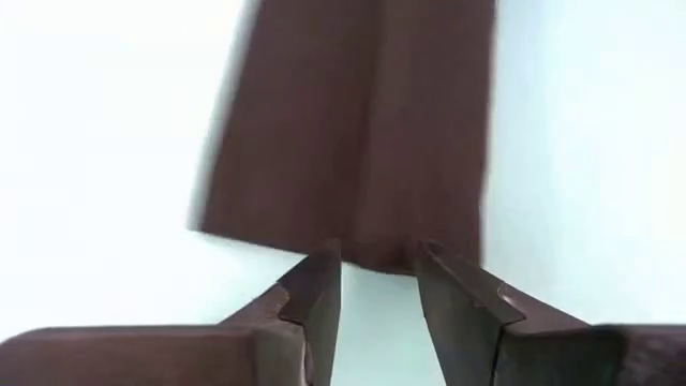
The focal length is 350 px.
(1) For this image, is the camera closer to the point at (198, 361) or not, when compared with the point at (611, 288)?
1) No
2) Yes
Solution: 2
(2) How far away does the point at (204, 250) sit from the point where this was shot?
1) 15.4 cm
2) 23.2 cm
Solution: 1
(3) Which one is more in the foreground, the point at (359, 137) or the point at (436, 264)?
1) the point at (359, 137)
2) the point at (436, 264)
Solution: 2
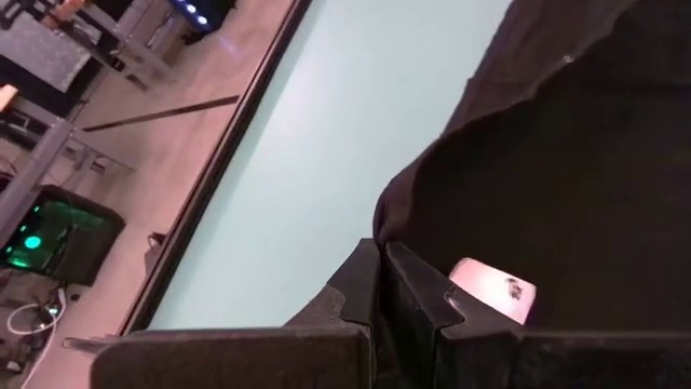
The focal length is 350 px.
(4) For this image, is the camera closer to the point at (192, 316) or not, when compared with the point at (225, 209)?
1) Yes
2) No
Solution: 1
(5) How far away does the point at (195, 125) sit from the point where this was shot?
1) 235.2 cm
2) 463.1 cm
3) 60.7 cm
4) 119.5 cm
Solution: 1
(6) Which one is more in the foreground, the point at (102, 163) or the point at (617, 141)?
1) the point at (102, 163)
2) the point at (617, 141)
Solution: 2
